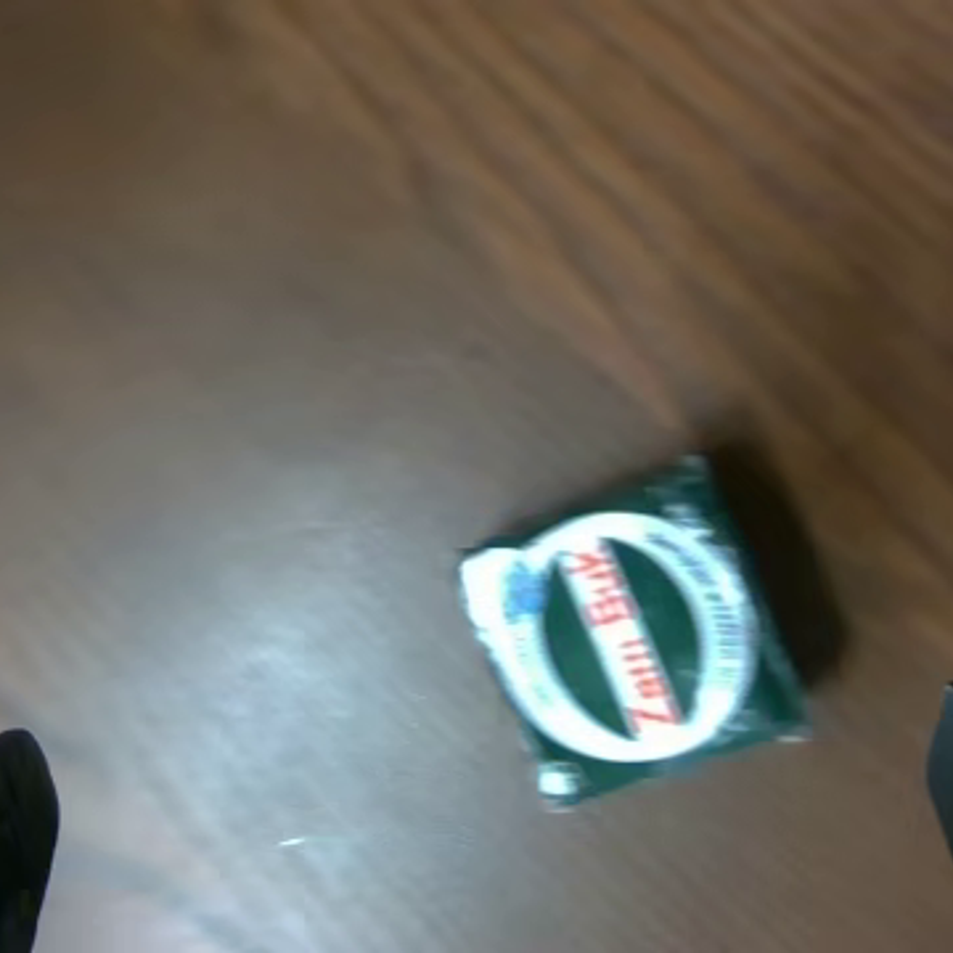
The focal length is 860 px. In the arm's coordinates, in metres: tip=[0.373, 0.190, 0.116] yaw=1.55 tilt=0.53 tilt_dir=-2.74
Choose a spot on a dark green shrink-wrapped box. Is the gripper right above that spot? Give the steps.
Dark green shrink-wrapped box: at (612, 596)
Where the gripper would land: (572, 650)
Error right in the picture ≈ 0.009 m
Error up in the picture ≈ 0.013 m
Picture right, in the arm's axes = (cos(yaw), sin(yaw)) = (cos(1.55), sin(1.55)) = (0.021, 1.000)
Picture up, in the arm's axes = (-sin(yaw), cos(yaw)) = (-1.000, 0.021)
Move = error right × picture right + error up × picture up = 0.009 × (0.021, 1.000) + 0.013 × (-1.000, 0.021) = (-0.013, 0.009) m
New position = tip + move = (0.373, 0.190) + (-0.013, 0.009) = (0.360, 0.199) m
Distance to move = √((-0.013)² + 0.009²) = 0.016 m
Lined up (within 0.02 m)? 0.016 < 0.02, so yes
